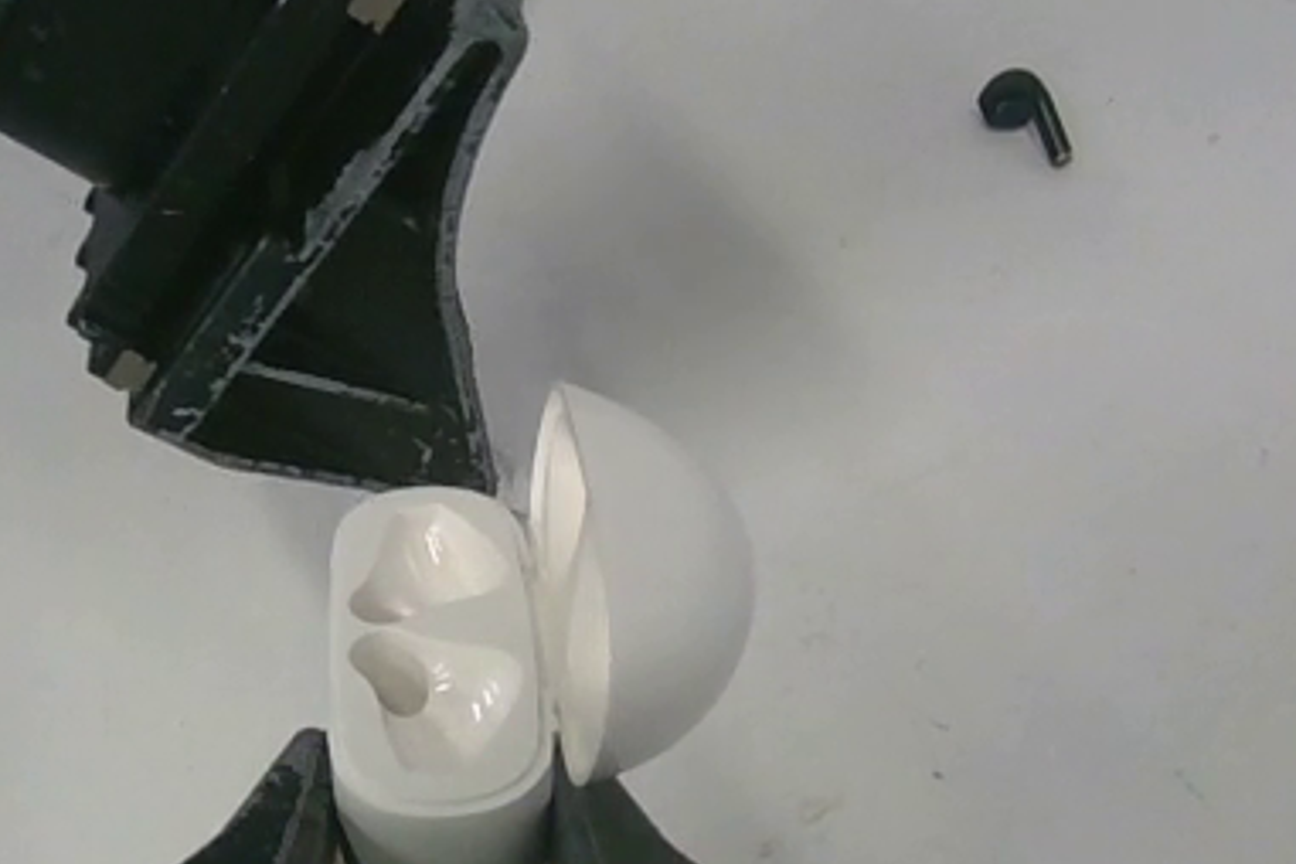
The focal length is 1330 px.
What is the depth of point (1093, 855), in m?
0.28
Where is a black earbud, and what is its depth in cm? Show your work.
Pixel: (1018, 103)
Edge pixels: (987, 85), (1065, 134)
Span in pixels = √((1065 - 987)² + (134 - 85)²) = 92 px
Physical span ≈ 2.5 cm
Depth = focal length · physical span / span in pixels = 1330 · 2.5 / 92 = 36.1 cm
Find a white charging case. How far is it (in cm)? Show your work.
Pixel: (586, 627)
Edge pixels: (338, 806), (683, 454)
Span in pixels = √((683 - 338)² + (806 - 454)²) = 493 px
Physical span ≈ 4.6 cm
Depth = focal length · physical span / span in pixels = 1330 · 4.6 / 493 = 12.4 cm
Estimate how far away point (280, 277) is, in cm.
22.9
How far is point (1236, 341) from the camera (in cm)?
31.9
